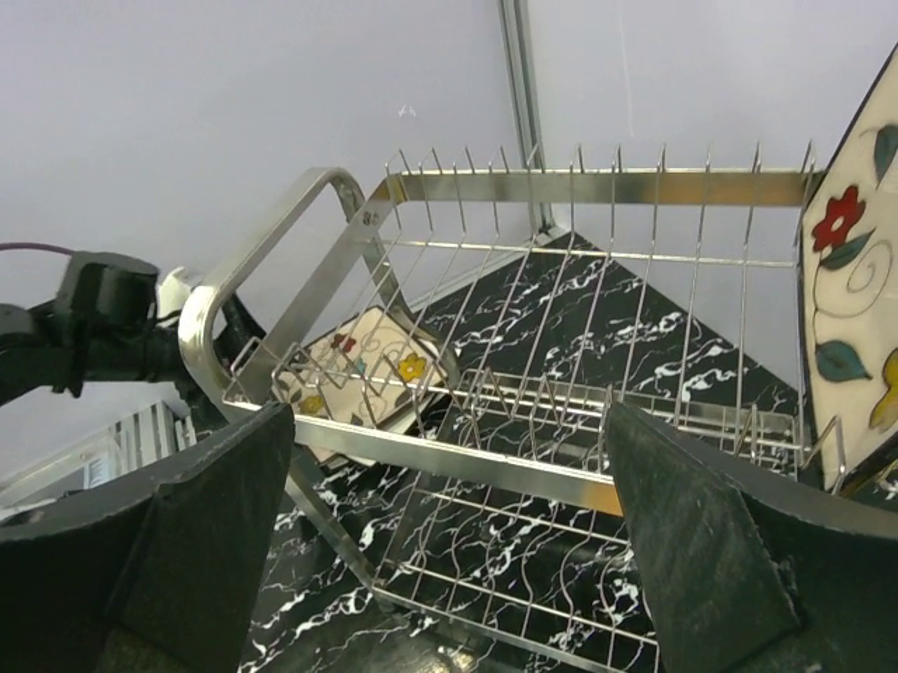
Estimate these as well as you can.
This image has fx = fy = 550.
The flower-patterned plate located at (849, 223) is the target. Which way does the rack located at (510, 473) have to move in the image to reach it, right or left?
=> right
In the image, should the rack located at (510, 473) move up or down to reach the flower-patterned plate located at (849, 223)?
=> up
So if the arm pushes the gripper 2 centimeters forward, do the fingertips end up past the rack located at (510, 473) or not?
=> No
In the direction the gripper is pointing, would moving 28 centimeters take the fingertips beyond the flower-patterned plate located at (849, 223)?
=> Yes
